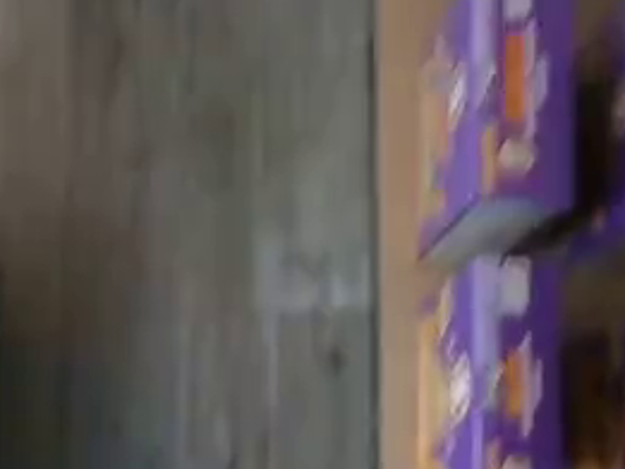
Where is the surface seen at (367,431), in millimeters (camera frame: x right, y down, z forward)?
(39, 140, 1039)

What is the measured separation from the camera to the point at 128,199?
41.42 inches

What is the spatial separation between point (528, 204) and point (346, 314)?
0.895ft

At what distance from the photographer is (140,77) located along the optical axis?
42.10 inches

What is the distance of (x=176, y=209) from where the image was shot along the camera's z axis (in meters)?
1.054

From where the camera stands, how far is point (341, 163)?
1072 millimetres

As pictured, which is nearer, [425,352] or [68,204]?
[425,352]

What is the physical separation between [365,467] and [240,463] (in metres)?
0.088

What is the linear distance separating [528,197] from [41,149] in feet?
1.339

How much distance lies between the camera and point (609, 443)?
89.0 cm

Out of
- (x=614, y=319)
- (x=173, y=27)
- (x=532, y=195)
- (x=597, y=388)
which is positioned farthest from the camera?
(x=173, y=27)

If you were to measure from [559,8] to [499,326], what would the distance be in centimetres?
18.6

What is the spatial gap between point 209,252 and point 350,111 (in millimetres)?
151

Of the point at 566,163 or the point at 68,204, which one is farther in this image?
the point at 68,204

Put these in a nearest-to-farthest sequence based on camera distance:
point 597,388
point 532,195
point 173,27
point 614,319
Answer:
point 532,195
point 597,388
point 614,319
point 173,27

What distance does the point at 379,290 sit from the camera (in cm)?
99.5

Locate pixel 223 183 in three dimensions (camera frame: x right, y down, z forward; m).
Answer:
(-0.065, -0.038, 1.061)

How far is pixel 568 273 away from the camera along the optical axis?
98.5 cm

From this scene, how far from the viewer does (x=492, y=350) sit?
30.86 inches

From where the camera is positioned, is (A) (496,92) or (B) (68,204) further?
(B) (68,204)

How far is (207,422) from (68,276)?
5.68 inches

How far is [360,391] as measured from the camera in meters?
1.043

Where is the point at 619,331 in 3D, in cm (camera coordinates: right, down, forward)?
(18.3, 5.7, 87.0)
